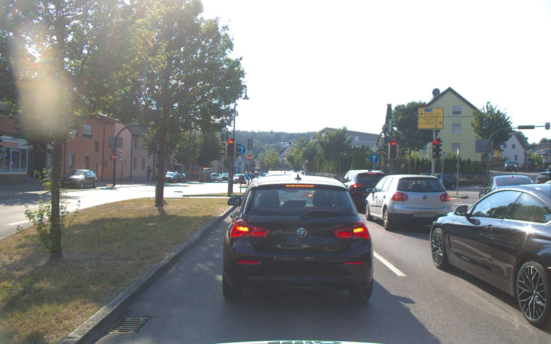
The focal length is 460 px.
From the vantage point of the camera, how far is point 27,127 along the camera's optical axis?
96.8 ft

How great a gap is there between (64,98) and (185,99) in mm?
8546

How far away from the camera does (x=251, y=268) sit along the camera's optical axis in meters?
4.83

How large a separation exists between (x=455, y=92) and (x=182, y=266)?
68.7 metres

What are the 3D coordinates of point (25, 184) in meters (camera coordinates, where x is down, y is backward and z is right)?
(1.17, -36.46, -20.05)

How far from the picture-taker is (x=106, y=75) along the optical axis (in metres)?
7.15

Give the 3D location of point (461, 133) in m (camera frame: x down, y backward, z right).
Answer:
(-5.03, -68.68, 26.84)

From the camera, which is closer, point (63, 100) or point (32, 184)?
point (63, 100)

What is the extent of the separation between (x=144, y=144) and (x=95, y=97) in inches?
2226

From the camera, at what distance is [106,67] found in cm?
622

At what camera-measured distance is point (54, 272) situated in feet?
20.1

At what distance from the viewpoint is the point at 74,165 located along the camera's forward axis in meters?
45.5

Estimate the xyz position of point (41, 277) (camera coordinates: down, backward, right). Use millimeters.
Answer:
(1320, -5931, -3054)

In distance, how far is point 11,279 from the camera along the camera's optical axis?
19.0 ft

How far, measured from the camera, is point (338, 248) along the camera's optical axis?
4.87 m

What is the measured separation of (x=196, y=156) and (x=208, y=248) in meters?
71.2

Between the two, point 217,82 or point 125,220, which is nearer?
point 125,220

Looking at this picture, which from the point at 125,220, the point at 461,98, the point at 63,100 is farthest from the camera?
the point at 461,98

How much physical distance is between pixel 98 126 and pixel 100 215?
39.9 meters

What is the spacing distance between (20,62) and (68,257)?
290cm

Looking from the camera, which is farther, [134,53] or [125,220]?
[125,220]

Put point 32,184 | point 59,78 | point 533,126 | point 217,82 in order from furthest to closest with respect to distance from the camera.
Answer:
1. point 533,126
2. point 32,184
3. point 217,82
4. point 59,78

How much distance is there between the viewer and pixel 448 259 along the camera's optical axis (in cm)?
726
